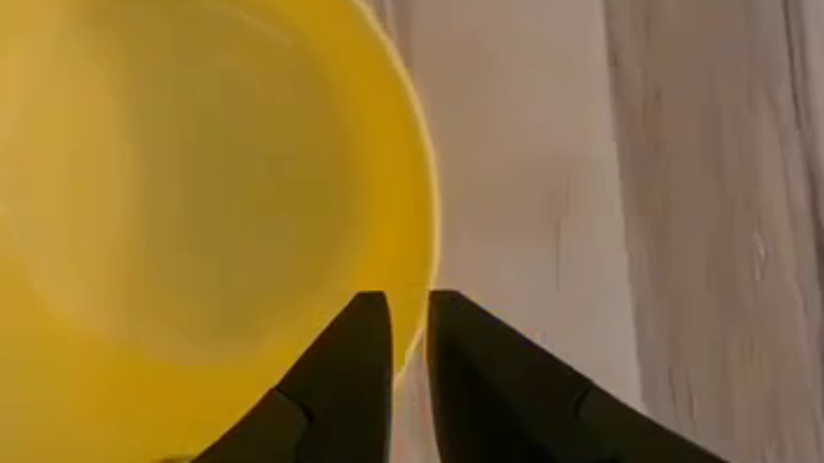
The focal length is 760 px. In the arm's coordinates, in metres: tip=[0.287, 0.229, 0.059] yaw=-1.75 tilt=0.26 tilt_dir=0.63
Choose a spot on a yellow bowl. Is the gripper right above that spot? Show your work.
Yellow bowl: at (110, 168)
Going straight down, the gripper lands at: (436, 216)
Gap right in the image ≈ -0.079 m
Gap up in the image ≈ 0.010 m
Image right, in the arm's axes = (cos(yaw), sin(yaw)) = (cos(-1.75), sin(-1.75)) = (-0.178, -0.984)
Image up, in the arm's axes = (-sin(yaw), cos(yaw)) = (0.984, -0.178)
Move = gap right × image right + gap up × image up = -0.079 × (-0.178, -0.984) + 0.010 × (0.984, -0.178) = (0.024, 0.076) m
Goal = tip + move = (0.287, 0.229) + (0.024, 0.076) = (0.311, 0.305) m
Length of the move = √(0.024² + 0.076²) = 0.080 m
Lined up (within 0.02 m)? 0.080 ≥ 0.02, so no
